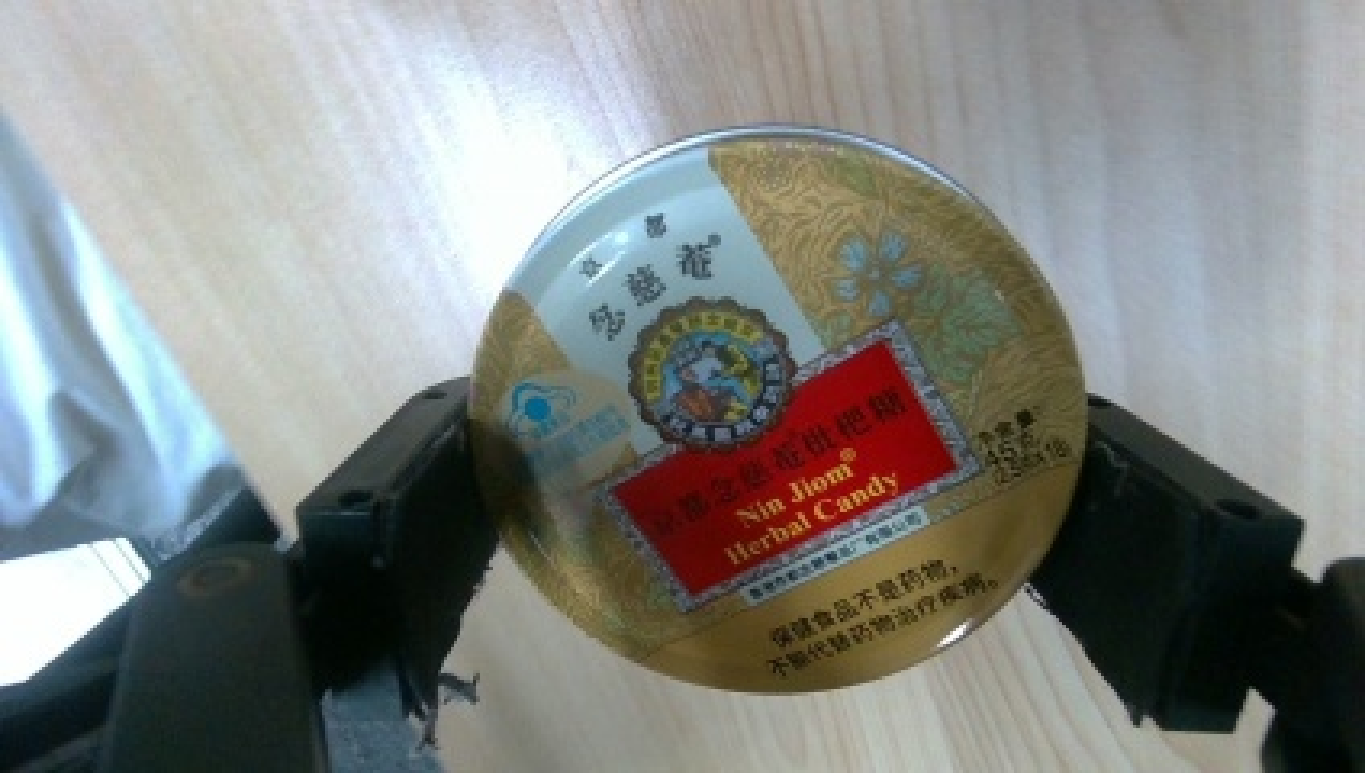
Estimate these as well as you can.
Is a gripper opening of 40 mm too small to fit around the round candy tin @ column 780, row 410?
A. No
B. Yes
B
What displacement of the red label @ column 725, row 507, in camera-frame left/right, up/down and forward/back, would make it coincide with the round candy tin @ column 780, row 410?
right 6 mm, then up 11 mm, then back 4 mm
